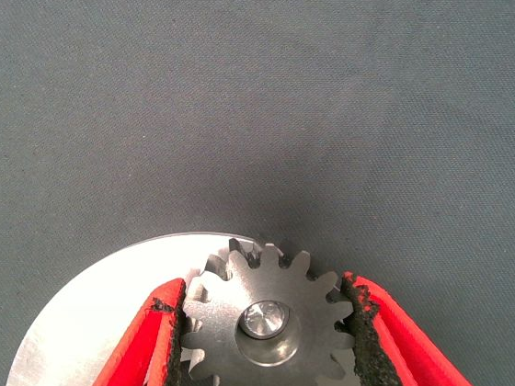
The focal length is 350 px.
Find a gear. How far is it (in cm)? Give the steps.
Location: (281, 365)
Edge pixels: (189, 322), (352, 342)
Size in pixels = √((352 − 189)² + (342 − 322)²) = 164 px
Physical size ≈ 3.8 cm
Distance = focal length × physical size / size in pixels = 350 × 3.8 / 164 = 8.1 cm
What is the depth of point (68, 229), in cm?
11.6
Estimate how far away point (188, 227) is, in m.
0.119
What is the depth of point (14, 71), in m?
0.115
